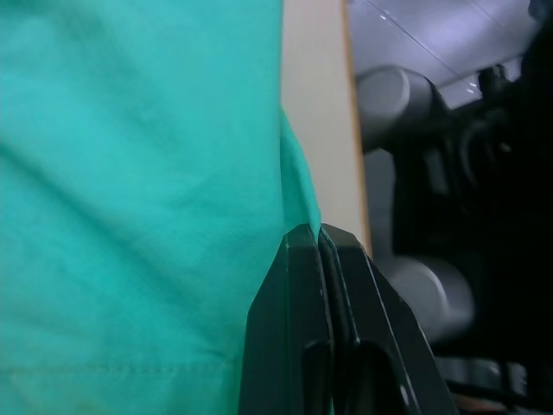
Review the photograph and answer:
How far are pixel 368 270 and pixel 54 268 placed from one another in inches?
3.38

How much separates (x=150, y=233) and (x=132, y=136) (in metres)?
0.04

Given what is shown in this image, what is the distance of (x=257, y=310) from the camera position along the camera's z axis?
0.217 ft

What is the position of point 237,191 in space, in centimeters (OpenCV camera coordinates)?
(-1.2, -0.5, 10.4)

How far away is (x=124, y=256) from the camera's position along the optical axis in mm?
98

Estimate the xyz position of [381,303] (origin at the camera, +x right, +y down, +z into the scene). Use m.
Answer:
(0.020, 0.018, 0.064)

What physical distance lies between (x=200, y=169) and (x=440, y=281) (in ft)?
1.01

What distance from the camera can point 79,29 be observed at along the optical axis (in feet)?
0.38

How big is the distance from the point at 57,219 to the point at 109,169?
0.02 m

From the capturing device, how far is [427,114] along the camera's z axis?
408mm

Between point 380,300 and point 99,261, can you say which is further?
point 99,261

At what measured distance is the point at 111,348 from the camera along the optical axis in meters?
0.09

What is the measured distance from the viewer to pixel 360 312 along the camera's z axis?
0.200 ft

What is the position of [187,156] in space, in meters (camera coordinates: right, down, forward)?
(-0.028, -0.016, 0.108)

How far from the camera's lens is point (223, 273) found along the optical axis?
0.10 m

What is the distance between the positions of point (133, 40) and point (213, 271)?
83 mm

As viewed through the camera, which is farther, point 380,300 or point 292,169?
point 292,169

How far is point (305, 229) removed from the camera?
0.09 meters

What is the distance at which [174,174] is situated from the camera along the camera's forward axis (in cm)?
10.6

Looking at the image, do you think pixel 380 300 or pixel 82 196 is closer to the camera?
pixel 380 300
